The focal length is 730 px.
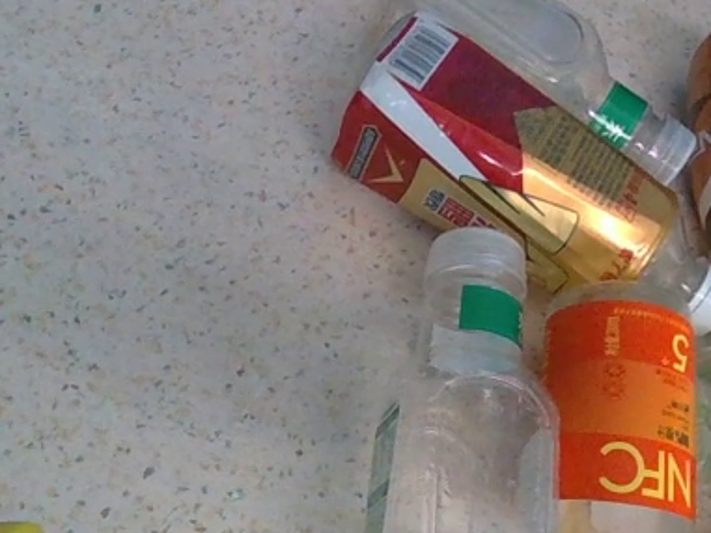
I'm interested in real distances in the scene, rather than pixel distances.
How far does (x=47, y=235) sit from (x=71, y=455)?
0.09 m

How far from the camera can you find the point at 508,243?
0.928ft

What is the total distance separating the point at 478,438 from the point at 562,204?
103 mm

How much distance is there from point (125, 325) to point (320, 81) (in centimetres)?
15.3

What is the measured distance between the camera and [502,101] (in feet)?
0.95

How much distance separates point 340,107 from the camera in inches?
13.90

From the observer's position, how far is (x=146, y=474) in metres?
0.26

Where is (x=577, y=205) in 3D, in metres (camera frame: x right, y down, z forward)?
(0.087, -0.024, 0.281)

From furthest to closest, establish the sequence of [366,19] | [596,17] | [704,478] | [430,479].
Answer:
[596,17] → [366,19] → [704,478] → [430,479]

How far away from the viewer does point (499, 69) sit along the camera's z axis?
29.9cm

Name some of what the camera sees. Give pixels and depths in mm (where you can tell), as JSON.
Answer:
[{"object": "orange-labelled bottle", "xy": [618, 487], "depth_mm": 236}, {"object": "green neck band", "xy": [489, 314]}]

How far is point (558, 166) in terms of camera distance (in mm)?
283

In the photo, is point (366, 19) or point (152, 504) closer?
point (152, 504)

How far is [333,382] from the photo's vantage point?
28.8 cm

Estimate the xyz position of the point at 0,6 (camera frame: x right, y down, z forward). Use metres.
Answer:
(-0.156, -0.115, 0.334)

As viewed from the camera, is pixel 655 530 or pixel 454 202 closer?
pixel 655 530

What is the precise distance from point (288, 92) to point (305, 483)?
0.18 metres

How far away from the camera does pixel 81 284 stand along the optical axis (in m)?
0.28
